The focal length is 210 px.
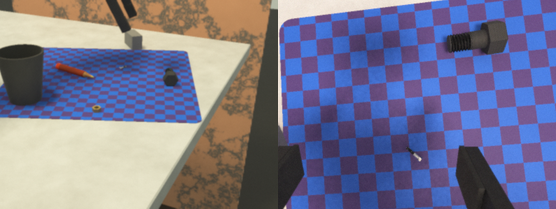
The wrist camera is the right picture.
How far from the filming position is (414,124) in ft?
0.64

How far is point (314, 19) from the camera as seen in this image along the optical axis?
0.653ft

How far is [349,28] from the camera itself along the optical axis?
198 mm

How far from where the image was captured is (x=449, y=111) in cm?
19.4

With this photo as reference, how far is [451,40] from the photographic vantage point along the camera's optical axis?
17.9cm

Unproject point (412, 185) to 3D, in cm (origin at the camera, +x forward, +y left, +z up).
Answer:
(19.2, 0.4, -7.2)

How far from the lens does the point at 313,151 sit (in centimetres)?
19.4

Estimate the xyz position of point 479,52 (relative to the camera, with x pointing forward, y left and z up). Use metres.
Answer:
(0.196, -0.058, 0.049)

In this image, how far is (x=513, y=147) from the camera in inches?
7.59

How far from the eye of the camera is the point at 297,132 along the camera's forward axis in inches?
7.66

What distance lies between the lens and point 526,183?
0.19m

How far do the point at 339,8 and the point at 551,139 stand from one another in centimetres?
23.2

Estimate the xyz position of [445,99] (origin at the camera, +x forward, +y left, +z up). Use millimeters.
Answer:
(195, -25, 5)

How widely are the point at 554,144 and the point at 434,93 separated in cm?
11.3
